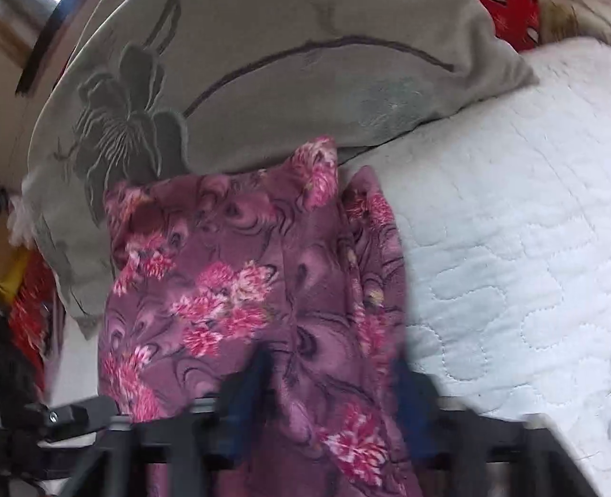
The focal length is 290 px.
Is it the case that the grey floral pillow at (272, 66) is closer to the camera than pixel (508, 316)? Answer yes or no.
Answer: no
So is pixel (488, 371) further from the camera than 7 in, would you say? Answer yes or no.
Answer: no
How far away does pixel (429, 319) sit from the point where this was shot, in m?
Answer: 0.116 m
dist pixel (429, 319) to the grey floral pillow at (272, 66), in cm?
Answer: 16.6 cm
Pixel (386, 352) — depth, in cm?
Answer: 10.6 cm
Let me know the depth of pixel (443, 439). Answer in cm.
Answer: 5.8 cm
